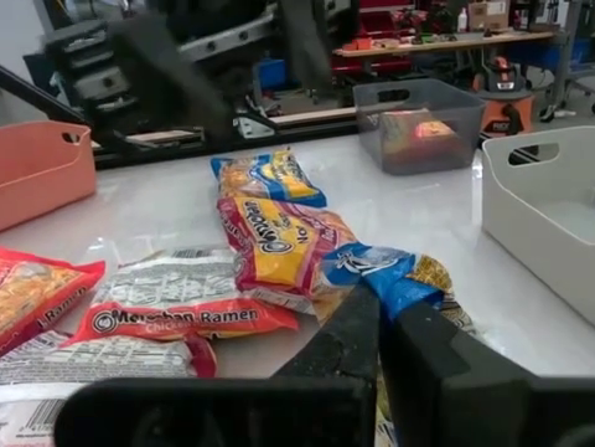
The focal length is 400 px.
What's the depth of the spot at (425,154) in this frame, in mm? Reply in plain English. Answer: The spot at (425,154) appears at a camera distance of 491 millimetres.
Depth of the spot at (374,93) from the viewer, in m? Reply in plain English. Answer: The estimated depth of the spot at (374,93) from the camera is 0.622 metres.
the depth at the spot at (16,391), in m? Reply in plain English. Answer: The camera is separated from the spot at (16,391) by 0.218 metres.
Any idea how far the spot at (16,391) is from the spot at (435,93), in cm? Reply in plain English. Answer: The straight-line distance between the spot at (16,391) and the spot at (435,93) is 60.4 centimetres.
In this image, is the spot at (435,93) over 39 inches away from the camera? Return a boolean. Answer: false
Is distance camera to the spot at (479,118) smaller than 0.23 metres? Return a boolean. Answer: false
